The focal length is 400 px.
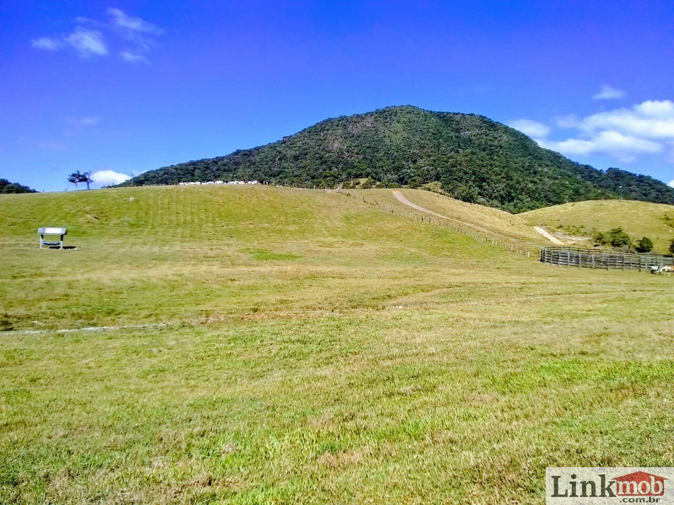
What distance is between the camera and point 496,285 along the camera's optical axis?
87.9ft

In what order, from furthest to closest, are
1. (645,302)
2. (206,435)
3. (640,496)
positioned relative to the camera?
(645,302), (206,435), (640,496)

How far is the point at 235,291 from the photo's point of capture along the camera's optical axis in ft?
80.2

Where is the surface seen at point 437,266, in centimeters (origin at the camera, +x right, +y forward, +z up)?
(969, 3847, -139)

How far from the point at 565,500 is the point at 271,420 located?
4649 mm

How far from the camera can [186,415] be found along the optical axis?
7664 mm

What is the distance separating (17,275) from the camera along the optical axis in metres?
26.0

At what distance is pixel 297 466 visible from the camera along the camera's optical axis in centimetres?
561

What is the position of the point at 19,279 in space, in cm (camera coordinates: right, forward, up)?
(-1990, 2506, -167)

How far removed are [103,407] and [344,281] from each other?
21.0 metres

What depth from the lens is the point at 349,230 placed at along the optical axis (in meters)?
60.3

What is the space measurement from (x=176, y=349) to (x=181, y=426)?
20.3ft

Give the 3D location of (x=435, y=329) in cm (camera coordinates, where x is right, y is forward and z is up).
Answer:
(345, 1407, -271)

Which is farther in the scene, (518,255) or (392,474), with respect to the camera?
(518,255)

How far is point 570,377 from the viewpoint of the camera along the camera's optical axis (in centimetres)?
812

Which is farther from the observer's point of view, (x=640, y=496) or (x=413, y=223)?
(x=413, y=223)

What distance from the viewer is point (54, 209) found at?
57.1m

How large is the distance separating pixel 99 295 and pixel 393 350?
59.3 feet

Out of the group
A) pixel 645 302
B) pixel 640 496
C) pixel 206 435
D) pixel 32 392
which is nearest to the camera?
pixel 640 496

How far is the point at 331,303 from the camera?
69.2ft

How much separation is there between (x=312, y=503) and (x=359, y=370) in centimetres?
524

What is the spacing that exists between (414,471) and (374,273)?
27778 mm

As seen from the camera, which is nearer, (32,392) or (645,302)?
(32,392)
